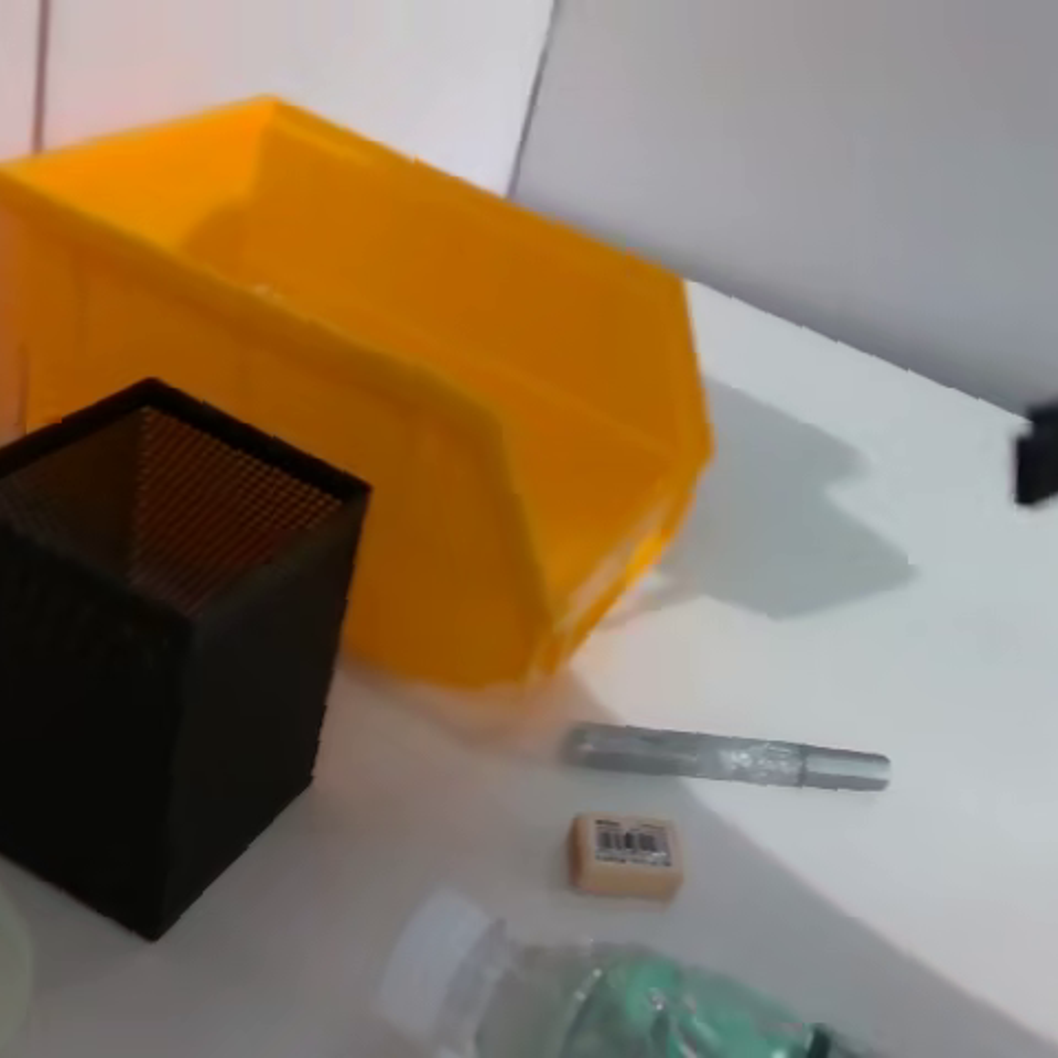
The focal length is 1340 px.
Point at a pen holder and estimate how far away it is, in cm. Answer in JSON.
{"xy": [131, 640], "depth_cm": 30.2}
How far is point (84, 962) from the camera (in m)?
0.342
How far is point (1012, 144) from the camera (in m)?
0.739
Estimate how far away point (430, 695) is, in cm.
45.5
